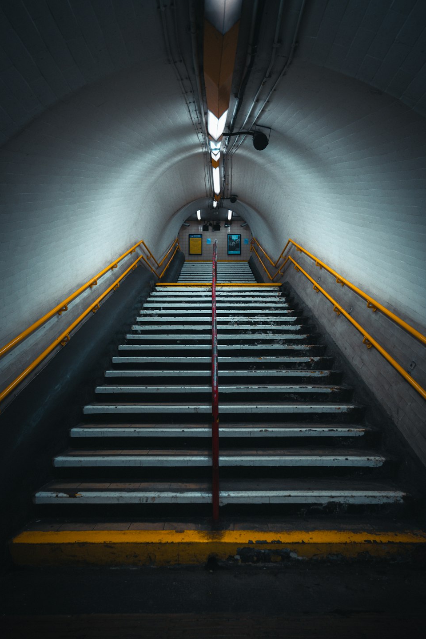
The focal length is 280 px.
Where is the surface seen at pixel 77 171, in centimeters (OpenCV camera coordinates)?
(-136, -148, 278)

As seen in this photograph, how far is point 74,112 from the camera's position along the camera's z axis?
2181 millimetres

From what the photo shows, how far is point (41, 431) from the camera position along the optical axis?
2.36 meters

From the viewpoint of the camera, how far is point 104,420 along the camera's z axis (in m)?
2.83

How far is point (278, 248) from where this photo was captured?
754cm

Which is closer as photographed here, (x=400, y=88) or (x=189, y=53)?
(x=400, y=88)

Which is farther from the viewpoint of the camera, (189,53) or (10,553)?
(189,53)

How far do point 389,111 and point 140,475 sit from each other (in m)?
3.45

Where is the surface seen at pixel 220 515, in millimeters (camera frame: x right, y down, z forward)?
(57, 1497, 2124)

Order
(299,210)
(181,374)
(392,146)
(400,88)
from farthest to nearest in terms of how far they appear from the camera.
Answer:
(299,210)
(181,374)
(392,146)
(400,88)

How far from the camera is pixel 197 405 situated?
9.46 feet

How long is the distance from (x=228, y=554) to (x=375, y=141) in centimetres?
337

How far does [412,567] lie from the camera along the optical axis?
6.11 feet

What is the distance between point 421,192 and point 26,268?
3.38 metres

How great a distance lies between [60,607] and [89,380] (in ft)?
6.01

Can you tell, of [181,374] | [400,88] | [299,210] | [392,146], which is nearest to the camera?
[400,88]

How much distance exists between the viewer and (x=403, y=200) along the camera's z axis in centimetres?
237

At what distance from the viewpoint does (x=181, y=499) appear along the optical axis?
6.89 feet

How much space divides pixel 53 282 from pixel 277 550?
10.2 ft

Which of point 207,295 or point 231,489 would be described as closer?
point 231,489

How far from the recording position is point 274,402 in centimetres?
300

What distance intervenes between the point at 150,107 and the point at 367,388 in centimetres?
384

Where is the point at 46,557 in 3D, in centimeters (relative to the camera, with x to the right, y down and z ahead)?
(-112, 160, 187)
